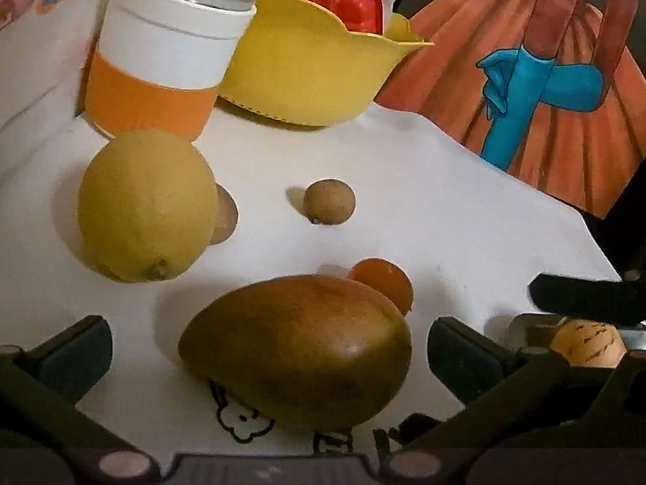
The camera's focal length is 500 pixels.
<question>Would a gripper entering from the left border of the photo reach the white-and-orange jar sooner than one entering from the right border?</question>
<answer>Yes</answer>
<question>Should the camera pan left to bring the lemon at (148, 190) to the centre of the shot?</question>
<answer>Yes</answer>
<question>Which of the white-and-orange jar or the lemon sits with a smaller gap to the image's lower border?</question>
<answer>The lemon</answer>
